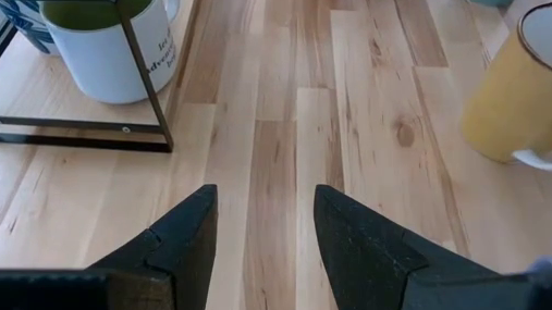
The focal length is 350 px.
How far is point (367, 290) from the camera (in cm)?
7.3
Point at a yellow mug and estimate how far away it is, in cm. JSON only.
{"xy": [523, 116], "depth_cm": 28.3}
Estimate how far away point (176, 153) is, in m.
0.355
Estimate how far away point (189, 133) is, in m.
0.368
